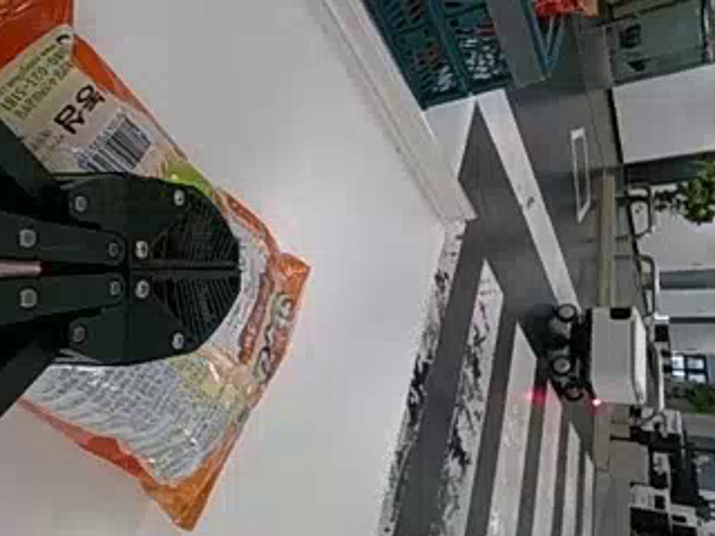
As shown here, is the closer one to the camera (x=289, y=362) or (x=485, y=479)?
(x=289, y=362)

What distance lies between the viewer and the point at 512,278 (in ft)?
10.91

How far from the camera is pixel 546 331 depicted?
13.063 feet

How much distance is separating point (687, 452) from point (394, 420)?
975.0 centimetres

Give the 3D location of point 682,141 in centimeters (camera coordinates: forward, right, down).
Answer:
(917.3, 646.9, -251.7)

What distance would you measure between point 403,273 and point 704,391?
49.799 ft

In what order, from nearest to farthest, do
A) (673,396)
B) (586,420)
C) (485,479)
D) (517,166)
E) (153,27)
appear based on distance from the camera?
1. (153,27)
2. (485,479)
3. (517,166)
4. (586,420)
5. (673,396)

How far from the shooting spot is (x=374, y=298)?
481 millimetres

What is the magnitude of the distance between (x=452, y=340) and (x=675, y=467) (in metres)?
7.87

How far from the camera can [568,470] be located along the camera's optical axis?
4374mm

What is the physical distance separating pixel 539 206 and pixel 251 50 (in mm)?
4065

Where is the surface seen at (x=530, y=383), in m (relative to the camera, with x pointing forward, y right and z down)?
(3.507, 1.281, 0.852)

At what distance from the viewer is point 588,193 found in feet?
20.94

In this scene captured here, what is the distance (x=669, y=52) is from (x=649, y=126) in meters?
1.35

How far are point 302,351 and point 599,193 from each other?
8.06m

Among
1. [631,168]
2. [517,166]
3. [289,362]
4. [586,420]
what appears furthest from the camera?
[631,168]

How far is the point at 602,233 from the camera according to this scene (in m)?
6.96

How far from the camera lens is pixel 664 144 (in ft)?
30.55

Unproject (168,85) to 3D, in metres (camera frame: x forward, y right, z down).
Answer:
(0.306, -0.116, -0.113)

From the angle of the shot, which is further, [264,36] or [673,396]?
[673,396]

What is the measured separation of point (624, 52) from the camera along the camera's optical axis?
29.148ft

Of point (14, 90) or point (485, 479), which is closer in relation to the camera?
point (14, 90)

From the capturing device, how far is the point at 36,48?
0.756ft
